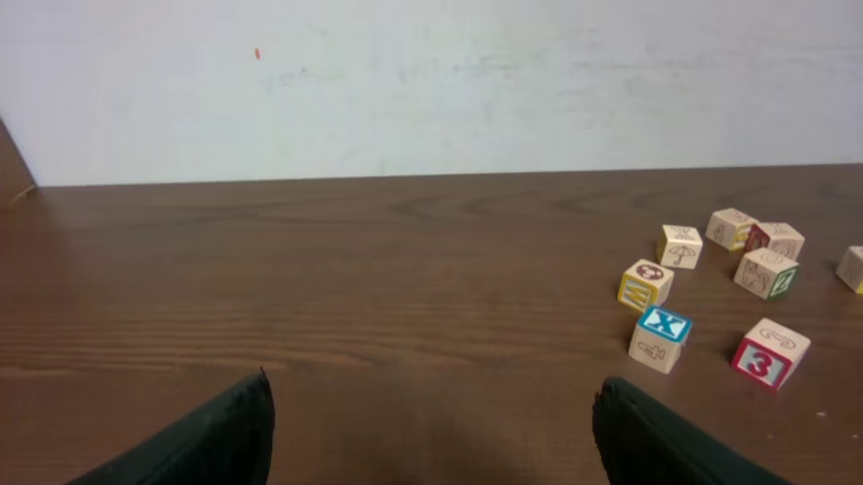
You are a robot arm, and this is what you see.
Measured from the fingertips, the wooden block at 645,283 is 30.0 cm away.
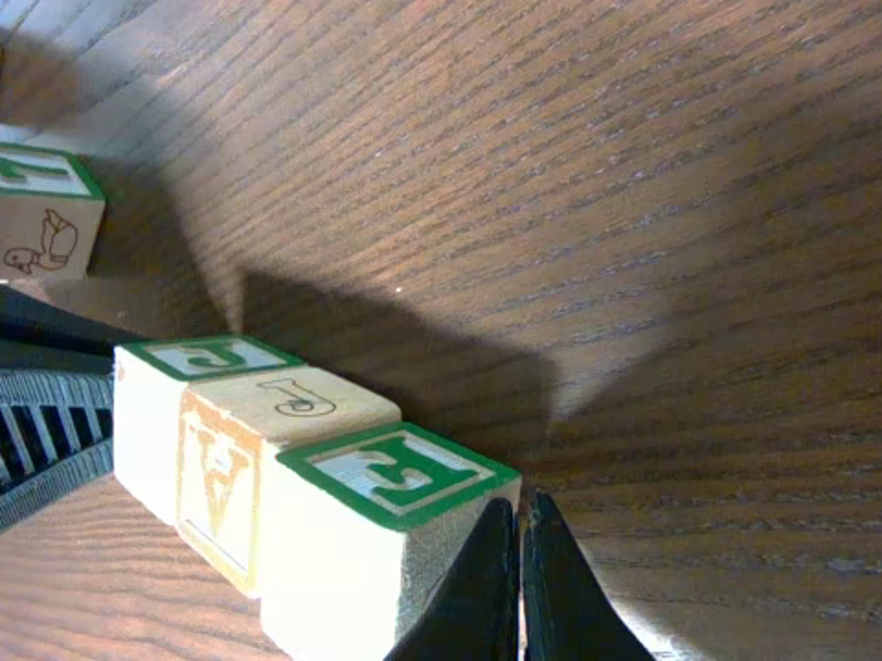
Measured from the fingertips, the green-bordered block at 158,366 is 7.7 cm away.
